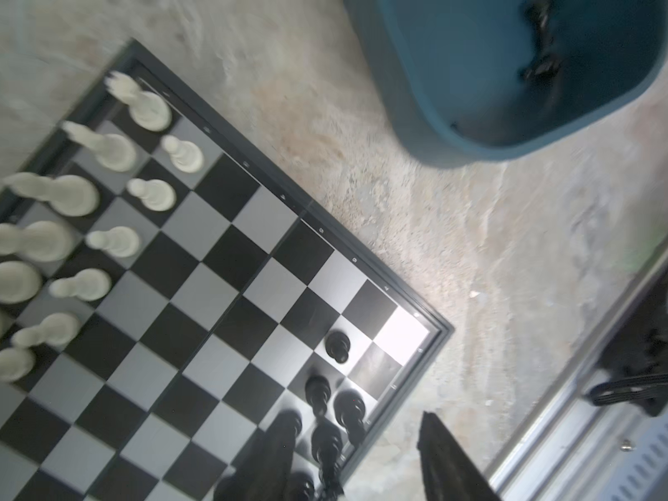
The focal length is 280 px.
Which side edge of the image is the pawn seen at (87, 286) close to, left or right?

Left

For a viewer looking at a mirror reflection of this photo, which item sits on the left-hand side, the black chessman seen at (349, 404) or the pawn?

The black chessman

